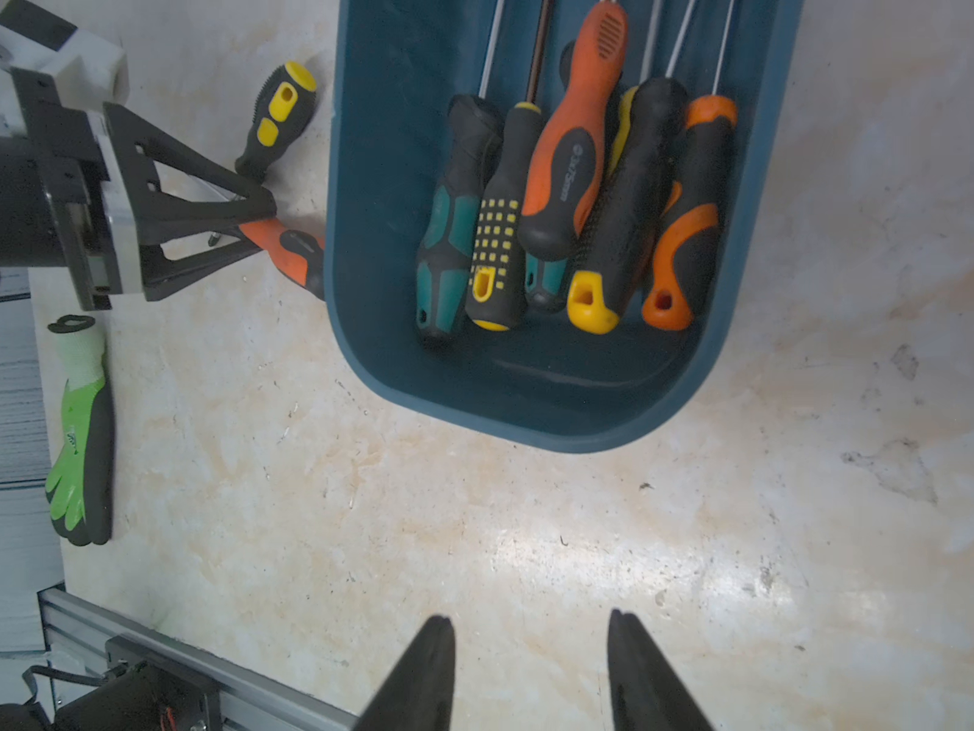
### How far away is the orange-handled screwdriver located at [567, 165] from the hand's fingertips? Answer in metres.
0.131

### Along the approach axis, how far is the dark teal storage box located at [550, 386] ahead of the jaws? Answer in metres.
0.112

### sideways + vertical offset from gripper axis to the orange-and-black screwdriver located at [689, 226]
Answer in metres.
0.057 right / 0.069 up

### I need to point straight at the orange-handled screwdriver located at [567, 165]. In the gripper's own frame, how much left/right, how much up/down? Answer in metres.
0.011 right / 0.088 up

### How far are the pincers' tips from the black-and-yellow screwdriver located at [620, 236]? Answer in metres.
0.117

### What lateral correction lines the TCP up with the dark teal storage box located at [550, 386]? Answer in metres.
0.007 right

